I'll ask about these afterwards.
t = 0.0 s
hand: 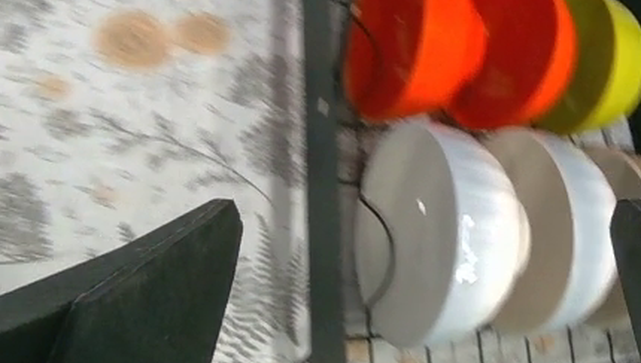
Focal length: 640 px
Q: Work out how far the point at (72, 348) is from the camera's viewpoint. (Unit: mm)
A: about 89 mm
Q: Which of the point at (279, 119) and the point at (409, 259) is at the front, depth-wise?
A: the point at (409, 259)
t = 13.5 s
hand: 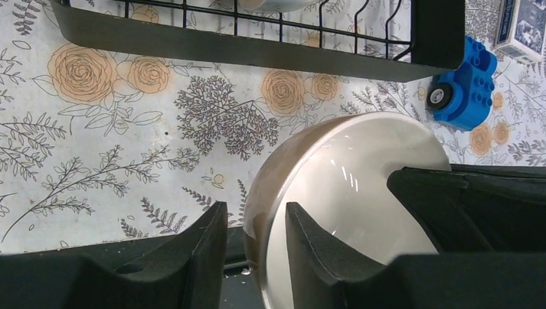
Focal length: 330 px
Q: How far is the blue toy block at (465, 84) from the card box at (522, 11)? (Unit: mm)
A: about 155 mm
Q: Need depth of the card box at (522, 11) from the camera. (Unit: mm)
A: about 392 mm
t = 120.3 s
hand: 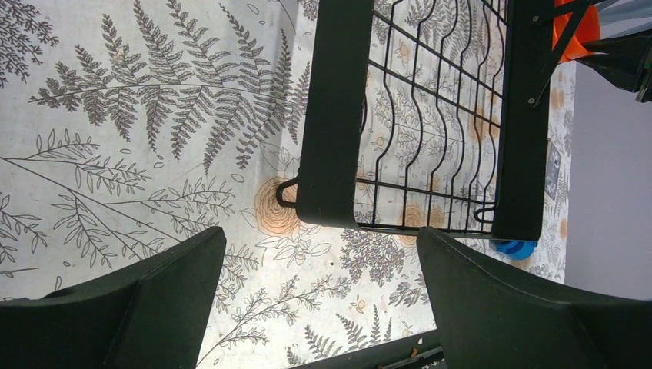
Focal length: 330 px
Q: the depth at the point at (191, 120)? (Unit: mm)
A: about 188 mm
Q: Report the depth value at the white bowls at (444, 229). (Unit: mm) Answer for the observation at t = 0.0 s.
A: about 298 mm
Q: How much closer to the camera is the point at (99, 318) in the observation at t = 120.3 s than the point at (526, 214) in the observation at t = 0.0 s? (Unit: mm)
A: 260 mm
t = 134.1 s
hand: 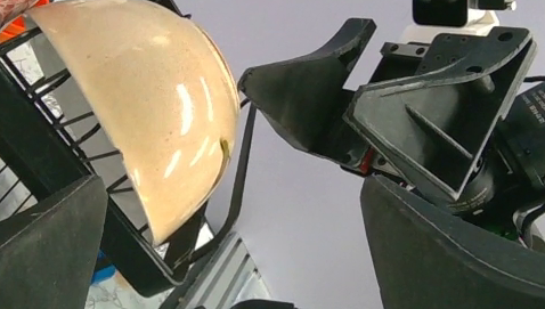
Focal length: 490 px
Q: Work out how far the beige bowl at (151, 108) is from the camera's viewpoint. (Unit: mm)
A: about 183 mm
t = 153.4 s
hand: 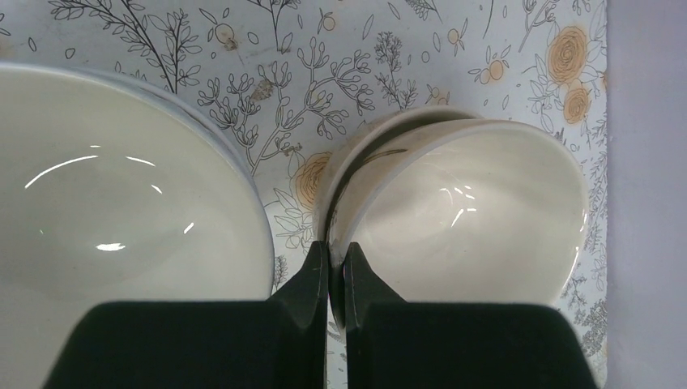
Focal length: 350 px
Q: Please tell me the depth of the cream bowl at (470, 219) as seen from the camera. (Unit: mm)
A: about 182 mm
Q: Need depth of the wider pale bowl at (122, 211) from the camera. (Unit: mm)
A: about 164 mm
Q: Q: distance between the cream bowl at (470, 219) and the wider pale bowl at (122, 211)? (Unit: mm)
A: about 172 mm
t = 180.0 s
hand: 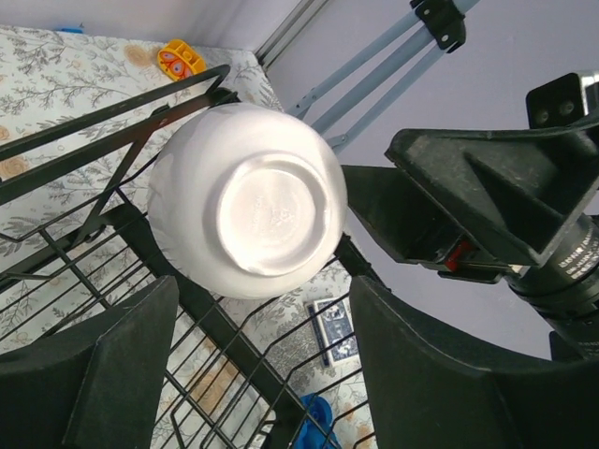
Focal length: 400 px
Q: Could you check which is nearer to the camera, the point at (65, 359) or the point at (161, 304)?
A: the point at (65, 359)
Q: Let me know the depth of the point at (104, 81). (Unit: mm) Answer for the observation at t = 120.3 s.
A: about 161 mm
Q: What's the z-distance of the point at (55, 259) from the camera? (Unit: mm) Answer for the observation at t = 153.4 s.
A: about 155 mm
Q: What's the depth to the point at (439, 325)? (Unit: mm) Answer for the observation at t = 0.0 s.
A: about 298 mm
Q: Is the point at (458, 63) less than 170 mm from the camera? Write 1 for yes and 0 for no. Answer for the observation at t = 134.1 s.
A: 0
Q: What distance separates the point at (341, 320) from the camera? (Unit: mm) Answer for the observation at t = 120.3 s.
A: about 263 mm
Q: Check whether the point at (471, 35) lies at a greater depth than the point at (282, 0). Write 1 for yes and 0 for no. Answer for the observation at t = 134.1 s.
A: 0
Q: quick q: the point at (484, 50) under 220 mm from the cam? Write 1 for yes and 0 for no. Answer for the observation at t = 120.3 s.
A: 0
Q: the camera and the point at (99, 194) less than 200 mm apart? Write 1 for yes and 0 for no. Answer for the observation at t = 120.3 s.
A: 1
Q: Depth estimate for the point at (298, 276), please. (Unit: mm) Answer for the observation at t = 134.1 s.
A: about 867 mm
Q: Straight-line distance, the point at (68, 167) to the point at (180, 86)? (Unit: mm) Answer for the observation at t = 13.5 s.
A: about 92 mm
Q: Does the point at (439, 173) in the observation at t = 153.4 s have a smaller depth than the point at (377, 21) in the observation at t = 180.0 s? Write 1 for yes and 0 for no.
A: 1
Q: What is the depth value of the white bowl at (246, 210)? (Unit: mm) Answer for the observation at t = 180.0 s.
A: about 185 mm
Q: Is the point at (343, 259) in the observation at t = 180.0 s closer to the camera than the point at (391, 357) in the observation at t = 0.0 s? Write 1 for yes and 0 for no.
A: 1
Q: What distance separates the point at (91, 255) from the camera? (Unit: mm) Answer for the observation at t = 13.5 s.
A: about 212 mm
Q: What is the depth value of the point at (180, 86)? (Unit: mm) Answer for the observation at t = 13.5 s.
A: about 238 mm
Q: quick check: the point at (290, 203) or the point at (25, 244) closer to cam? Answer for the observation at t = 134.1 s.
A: the point at (25, 244)
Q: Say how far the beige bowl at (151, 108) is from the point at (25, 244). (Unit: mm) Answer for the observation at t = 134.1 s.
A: about 98 mm
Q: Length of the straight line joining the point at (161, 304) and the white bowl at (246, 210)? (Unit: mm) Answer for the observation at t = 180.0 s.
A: about 73 mm
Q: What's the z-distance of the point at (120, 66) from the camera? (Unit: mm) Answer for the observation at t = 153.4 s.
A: about 159 mm
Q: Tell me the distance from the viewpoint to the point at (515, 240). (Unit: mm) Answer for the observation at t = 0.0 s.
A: about 304 mm
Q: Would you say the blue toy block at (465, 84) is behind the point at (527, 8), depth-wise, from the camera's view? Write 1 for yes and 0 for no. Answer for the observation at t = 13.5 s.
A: 0
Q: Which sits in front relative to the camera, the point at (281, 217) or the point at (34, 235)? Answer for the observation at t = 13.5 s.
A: the point at (281, 217)
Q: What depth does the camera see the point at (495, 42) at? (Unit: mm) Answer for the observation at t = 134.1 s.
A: about 267 mm
